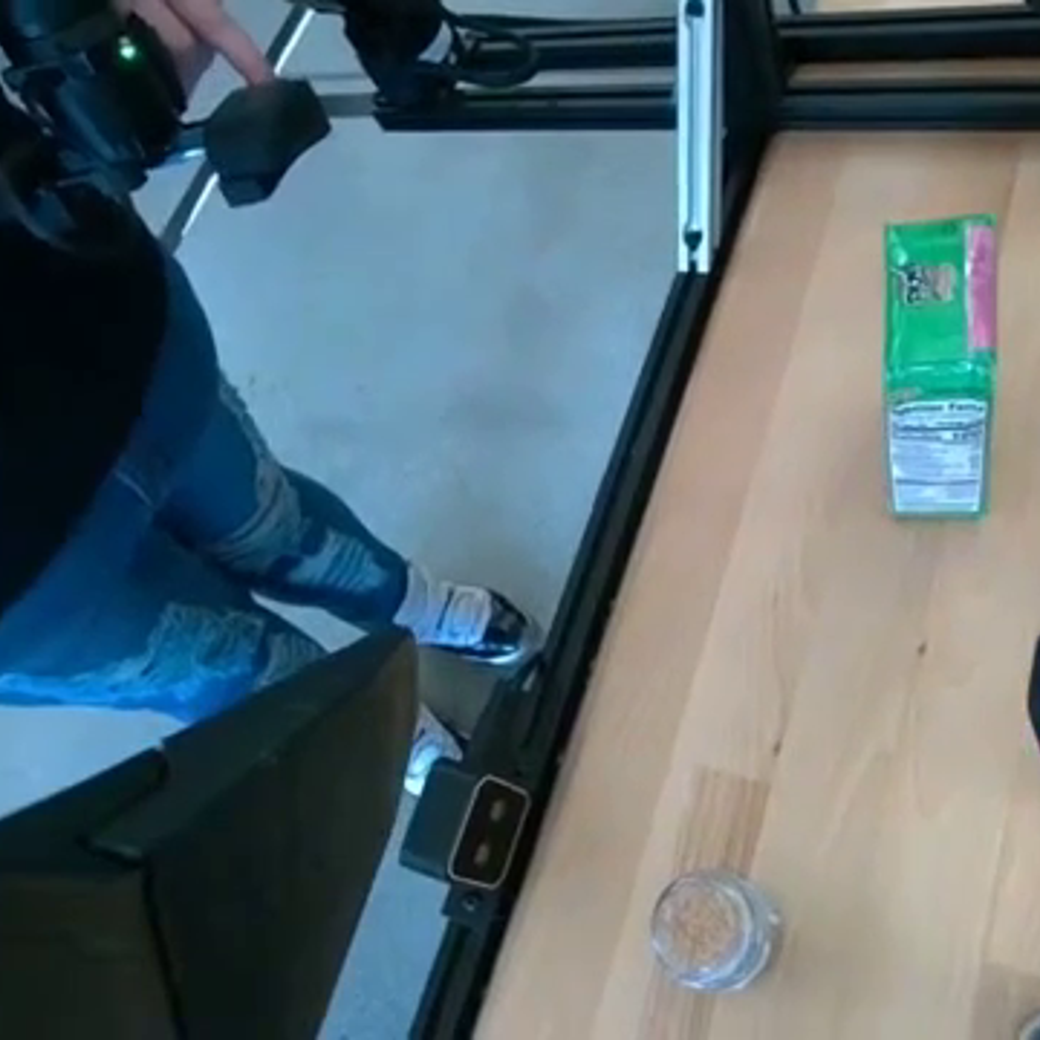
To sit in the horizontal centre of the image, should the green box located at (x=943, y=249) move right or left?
left
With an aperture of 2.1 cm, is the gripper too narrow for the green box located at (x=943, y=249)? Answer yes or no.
yes
